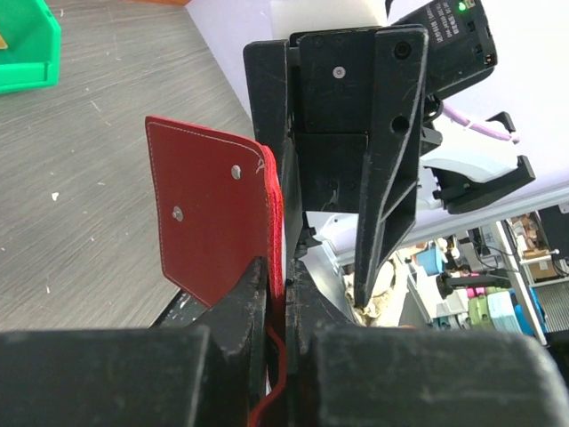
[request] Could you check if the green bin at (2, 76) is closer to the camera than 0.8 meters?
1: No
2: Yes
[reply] 2
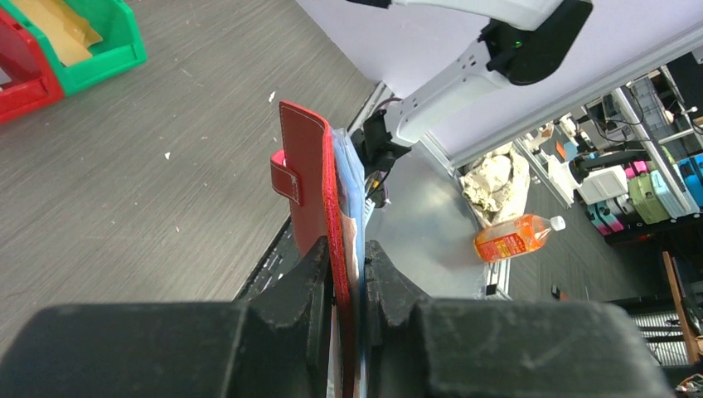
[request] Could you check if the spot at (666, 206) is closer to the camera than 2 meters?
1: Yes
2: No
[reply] 2
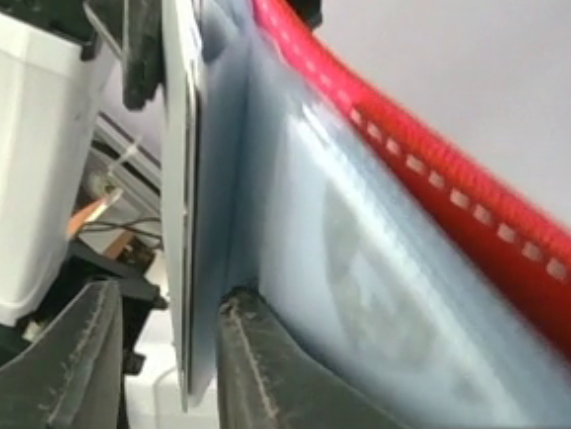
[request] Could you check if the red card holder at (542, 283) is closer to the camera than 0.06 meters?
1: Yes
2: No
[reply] 2
